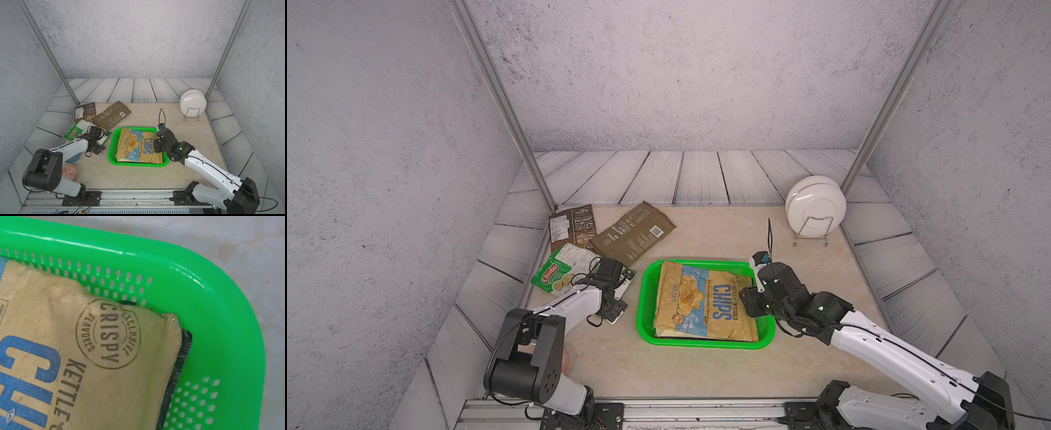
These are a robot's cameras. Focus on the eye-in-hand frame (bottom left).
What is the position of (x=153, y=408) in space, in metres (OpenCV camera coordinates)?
(0.005, 0.053, 0.194)

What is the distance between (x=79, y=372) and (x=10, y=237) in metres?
0.105

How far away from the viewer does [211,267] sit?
20.0cm

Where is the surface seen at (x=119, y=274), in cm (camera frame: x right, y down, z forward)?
(-1.8, -3.1, 20.6)

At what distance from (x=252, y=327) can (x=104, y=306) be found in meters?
0.087

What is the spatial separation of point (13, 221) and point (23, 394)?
0.384 ft

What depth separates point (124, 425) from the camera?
0.179m

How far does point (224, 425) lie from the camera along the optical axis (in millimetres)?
174

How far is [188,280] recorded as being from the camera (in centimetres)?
19.8

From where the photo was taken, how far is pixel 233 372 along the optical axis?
7.20 inches

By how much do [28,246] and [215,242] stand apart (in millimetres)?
188

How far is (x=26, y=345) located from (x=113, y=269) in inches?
3.07

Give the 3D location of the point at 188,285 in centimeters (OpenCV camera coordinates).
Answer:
(2.5, -2.1, 20.1)

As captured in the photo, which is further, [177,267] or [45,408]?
[177,267]

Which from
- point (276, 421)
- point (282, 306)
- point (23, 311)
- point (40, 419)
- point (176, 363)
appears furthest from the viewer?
point (282, 306)

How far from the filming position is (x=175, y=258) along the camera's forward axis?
199 mm

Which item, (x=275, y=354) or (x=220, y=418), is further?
(x=275, y=354)

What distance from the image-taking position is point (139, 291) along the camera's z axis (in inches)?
8.46

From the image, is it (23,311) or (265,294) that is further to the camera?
(265,294)

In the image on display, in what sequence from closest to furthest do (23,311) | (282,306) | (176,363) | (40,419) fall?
(40,419)
(23,311)
(176,363)
(282,306)

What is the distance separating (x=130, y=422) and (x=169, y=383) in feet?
0.151

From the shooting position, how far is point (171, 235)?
31.2 cm

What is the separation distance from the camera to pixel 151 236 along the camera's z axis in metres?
0.310
